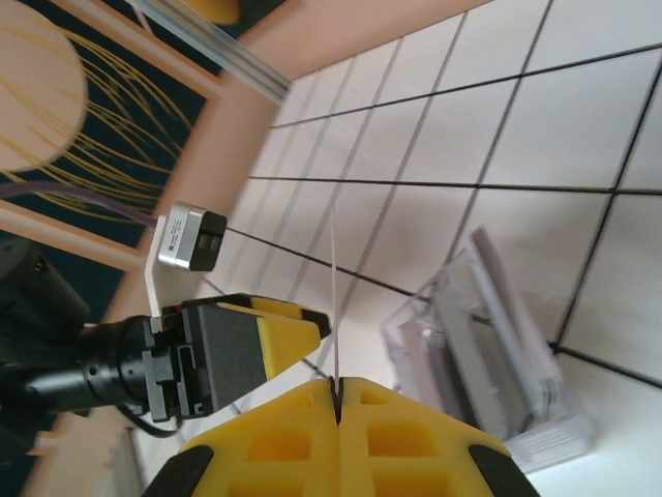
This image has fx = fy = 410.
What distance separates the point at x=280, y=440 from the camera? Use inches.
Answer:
2.8in
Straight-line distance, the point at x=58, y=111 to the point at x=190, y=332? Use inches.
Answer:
23.8in
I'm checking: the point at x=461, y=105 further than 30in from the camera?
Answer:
No
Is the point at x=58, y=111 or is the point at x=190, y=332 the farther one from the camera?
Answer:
The point at x=58, y=111
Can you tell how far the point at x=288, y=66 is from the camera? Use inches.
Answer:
28.9in
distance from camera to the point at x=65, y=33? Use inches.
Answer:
24.8in
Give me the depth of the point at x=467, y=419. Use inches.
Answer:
8.2in
